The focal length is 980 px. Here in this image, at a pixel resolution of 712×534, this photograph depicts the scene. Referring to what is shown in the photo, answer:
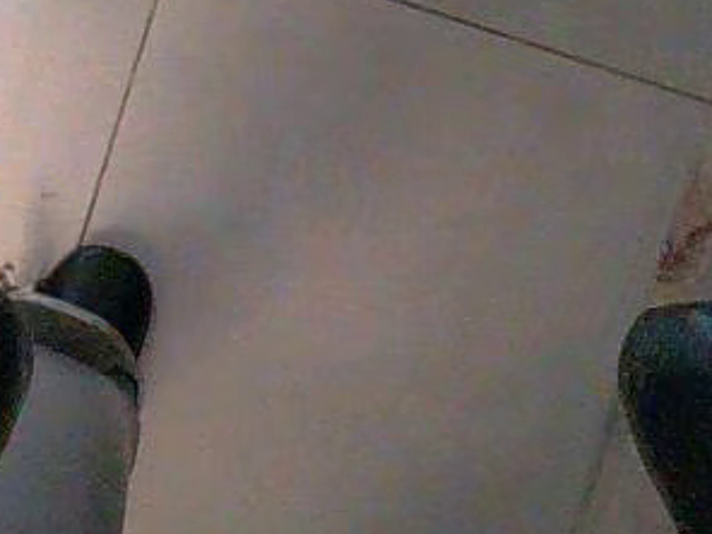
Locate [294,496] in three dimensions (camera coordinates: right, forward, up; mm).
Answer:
(-40, 611, -144)

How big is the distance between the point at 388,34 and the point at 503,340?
0.202 metres

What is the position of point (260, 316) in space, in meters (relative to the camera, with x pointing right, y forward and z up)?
(-0.060, 0.595, -0.031)

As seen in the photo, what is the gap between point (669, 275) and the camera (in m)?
0.637

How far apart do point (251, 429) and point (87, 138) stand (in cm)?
20.5

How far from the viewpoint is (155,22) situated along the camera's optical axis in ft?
1.864

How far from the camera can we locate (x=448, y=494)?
629 millimetres

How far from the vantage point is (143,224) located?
0.578 m

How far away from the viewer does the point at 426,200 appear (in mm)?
606

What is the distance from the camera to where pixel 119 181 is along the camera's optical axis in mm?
574

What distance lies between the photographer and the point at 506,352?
62.5 cm

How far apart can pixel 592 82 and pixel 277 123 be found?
0.643 ft

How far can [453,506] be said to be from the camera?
24.81 inches

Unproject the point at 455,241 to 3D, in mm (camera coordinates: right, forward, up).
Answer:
(60, 612, 15)

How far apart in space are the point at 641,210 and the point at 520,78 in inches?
4.44

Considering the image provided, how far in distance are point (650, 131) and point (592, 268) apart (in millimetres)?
92

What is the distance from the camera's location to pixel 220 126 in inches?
22.84

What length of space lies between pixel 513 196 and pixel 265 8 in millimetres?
191
